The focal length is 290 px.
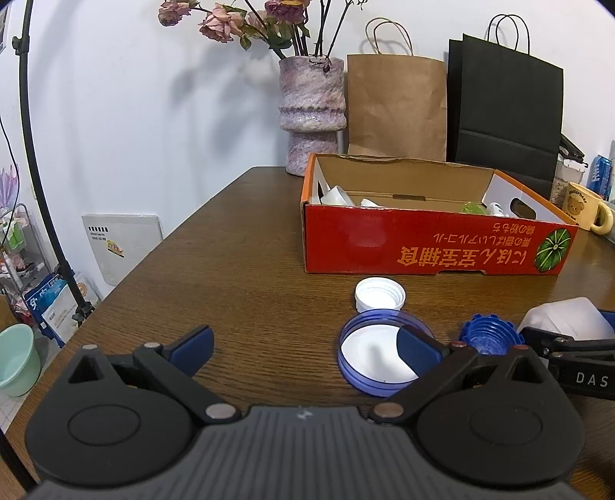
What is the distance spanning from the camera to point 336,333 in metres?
0.210

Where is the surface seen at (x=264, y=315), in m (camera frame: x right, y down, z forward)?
(-0.034, 0.048, 0.227)

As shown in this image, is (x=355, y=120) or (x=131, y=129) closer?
(x=355, y=120)

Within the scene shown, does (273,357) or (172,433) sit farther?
(273,357)

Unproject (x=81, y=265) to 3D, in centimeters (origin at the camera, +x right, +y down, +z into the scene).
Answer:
(-104.5, 4.2, 103.2)

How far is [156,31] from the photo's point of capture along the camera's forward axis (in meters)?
0.509

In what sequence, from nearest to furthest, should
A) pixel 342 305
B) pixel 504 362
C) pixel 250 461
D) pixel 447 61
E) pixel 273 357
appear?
pixel 250 461 → pixel 504 362 → pixel 273 357 → pixel 342 305 → pixel 447 61

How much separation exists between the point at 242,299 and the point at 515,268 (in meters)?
0.289

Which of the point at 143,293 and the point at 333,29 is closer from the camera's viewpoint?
the point at 143,293

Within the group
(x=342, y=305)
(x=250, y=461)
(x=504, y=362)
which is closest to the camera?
(x=250, y=461)

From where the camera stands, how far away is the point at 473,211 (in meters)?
0.353

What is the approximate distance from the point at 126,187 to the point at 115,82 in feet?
1.146

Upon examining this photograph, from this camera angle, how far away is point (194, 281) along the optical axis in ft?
0.874

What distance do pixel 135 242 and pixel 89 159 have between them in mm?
352

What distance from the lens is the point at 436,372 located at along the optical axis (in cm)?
7.5

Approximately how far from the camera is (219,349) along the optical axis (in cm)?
19.6

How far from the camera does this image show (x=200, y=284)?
0.263 metres

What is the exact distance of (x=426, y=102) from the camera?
47.2cm

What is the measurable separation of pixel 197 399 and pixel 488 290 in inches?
10.89

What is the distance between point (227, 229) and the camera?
0.361m

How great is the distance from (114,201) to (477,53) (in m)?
1.099

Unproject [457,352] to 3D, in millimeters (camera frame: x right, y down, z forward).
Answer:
(55, 35, 89)

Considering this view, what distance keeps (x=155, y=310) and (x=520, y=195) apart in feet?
1.636
